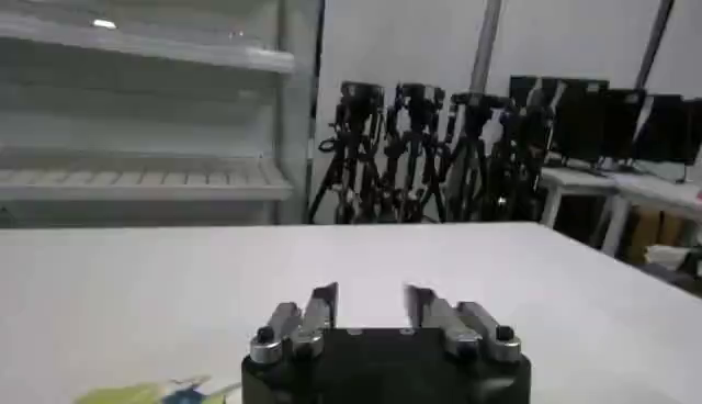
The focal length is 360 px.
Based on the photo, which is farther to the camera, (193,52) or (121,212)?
(121,212)

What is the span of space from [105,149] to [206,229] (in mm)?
889

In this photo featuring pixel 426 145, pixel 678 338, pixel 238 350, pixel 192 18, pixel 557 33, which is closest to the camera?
pixel 238 350

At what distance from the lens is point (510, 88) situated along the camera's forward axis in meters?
1.955

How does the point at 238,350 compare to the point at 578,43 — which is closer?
the point at 238,350

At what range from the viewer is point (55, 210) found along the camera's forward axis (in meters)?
1.162

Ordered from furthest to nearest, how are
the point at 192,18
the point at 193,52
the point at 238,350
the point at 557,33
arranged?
1. the point at 557,33
2. the point at 192,18
3. the point at 193,52
4. the point at 238,350

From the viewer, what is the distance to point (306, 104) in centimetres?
97.6

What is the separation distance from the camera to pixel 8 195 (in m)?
0.841

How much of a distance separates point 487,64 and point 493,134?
1.952 feet

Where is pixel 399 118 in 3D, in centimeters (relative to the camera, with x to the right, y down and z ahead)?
(18.9, -35.1, 143.7)

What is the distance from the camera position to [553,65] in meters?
2.018

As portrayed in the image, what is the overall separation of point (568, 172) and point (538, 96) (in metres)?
0.410

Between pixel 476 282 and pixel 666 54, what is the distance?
104.26 inches

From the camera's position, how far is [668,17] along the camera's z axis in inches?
83.28

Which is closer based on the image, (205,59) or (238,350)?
(238,350)

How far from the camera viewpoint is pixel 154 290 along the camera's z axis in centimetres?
40.2

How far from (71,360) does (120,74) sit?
113.7cm

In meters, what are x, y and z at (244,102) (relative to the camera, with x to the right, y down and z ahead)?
(-0.392, -0.377, 1.312)

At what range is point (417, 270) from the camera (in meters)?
0.523

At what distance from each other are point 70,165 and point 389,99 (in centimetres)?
126.2

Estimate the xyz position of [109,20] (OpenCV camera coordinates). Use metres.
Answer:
(-0.766, -0.587, 1.131)

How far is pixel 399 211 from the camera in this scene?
1381 millimetres
